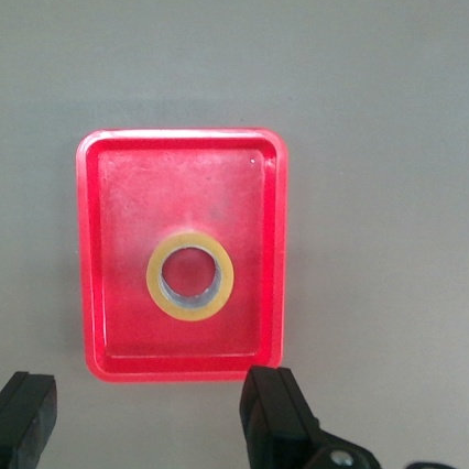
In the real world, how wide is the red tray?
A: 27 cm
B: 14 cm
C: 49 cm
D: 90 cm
A
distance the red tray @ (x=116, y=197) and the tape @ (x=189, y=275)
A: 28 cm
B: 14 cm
B
